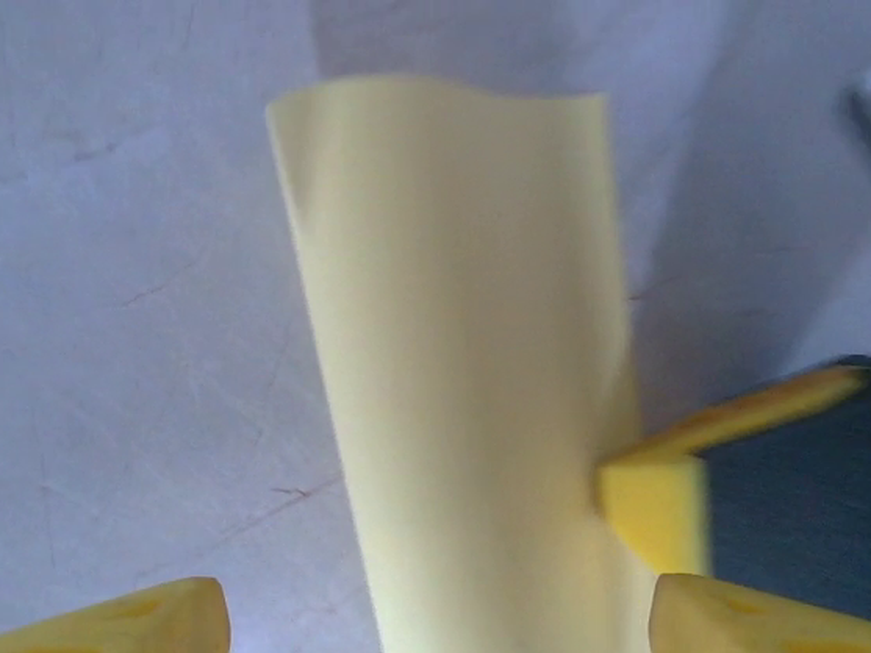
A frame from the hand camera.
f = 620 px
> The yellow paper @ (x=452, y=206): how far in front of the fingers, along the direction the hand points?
~73 mm.
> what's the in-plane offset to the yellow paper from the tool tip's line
Right: 4 mm, then up: 46 mm.
